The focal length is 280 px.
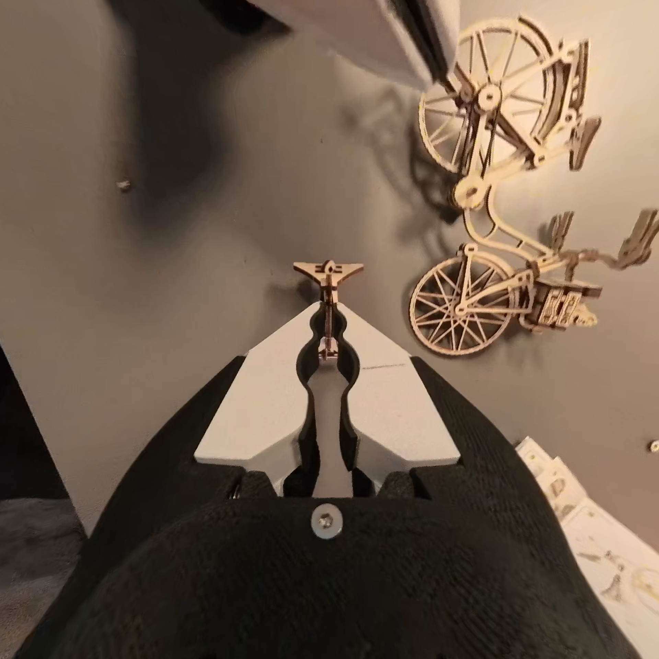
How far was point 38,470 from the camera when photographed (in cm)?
26.4

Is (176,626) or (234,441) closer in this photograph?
(176,626)

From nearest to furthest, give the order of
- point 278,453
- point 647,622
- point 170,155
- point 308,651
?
point 308,651 < point 278,453 < point 170,155 < point 647,622

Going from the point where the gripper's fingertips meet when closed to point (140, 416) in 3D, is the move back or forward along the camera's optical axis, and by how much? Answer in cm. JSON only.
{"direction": "forward", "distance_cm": 2.3}

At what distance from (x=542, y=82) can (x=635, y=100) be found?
0.075 meters

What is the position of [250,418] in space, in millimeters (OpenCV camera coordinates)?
(-21, 24, 74)

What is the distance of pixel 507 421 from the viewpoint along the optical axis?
0.214 metres

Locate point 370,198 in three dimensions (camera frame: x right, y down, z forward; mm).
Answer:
(26, -83, 175)

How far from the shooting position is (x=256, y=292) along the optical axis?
0.175 metres

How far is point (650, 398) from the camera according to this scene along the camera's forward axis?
0.229 m

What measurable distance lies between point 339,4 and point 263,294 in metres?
0.130

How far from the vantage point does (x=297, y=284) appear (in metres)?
0.177

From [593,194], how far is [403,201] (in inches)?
5.50

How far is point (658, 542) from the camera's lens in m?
0.255

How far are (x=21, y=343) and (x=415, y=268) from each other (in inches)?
9.55

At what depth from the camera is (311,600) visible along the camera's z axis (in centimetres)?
4.1

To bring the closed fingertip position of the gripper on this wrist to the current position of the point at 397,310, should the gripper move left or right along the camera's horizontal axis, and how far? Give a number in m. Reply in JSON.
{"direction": "right", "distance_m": 0.047}

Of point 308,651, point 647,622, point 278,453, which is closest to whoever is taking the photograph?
point 308,651

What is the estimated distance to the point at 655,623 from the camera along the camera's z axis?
0.631 ft

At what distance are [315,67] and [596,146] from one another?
0.640 feet

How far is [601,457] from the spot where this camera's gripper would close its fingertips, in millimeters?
270

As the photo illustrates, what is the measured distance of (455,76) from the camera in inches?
5.45

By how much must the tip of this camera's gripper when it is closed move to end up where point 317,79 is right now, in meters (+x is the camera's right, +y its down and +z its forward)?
(-0.007, -0.132, 0.007)

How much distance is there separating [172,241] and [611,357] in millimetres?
329

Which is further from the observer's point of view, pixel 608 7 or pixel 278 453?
pixel 608 7

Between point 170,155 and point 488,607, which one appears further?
point 170,155

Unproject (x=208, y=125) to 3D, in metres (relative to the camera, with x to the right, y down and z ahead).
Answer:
(-0.068, -0.116, 0.157)
